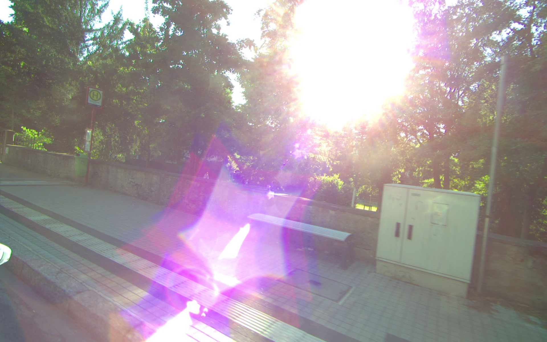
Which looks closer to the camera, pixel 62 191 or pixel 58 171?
pixel 62 191

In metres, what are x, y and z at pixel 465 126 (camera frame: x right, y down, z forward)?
(5.56, -1.44, 8.18)

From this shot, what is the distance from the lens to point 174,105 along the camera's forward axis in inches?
466

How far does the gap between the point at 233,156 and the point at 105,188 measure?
4.27 meters

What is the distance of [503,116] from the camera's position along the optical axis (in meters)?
3.51

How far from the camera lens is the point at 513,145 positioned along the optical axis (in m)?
5.65

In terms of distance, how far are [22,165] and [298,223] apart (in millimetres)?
13969

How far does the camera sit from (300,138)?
20.3 m

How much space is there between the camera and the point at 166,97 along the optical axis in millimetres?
9427

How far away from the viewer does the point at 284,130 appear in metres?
20.2

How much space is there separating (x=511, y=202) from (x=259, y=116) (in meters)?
15.8

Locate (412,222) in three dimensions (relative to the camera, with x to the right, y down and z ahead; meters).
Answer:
(1.89, 0.58, 3.88)

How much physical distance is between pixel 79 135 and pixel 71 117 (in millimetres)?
794

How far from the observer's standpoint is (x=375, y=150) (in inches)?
265

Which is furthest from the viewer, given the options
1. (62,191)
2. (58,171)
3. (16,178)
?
(58,171)

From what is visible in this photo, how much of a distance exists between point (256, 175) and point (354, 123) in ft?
77.1

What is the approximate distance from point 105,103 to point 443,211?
40.1 ft

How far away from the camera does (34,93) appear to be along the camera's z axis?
511 inches

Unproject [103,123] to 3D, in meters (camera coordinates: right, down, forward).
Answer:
(-7.25, -2.25, 11.89)

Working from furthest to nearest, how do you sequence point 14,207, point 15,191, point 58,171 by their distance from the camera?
1. point 58,171
2. point 15,191
3. point 14,207

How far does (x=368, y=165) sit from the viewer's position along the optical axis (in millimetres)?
7082

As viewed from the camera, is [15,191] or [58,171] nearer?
[15,191]

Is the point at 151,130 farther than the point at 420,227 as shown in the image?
Yes
